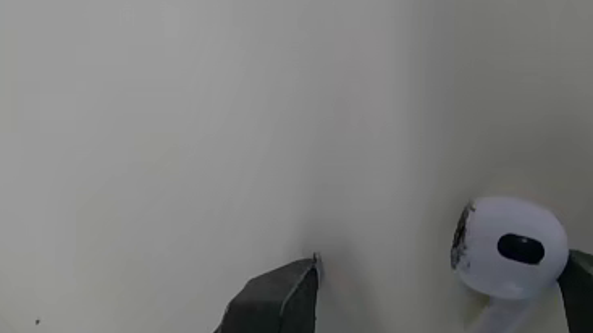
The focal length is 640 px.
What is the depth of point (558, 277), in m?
0.093
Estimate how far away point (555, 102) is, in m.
0.092
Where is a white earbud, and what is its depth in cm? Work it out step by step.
Location: (509, 249)
Edges: (469, 287), (561, 270)
Size in the image = sqrt((561 - 469)**2 + (287 - 270)**2) = 94 px
True size ~ 1.3 cm
Distance from the camera = focal length * true size / size in the image = 640 * 1.3 / 94 = 8.9 cm
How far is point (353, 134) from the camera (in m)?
0.095
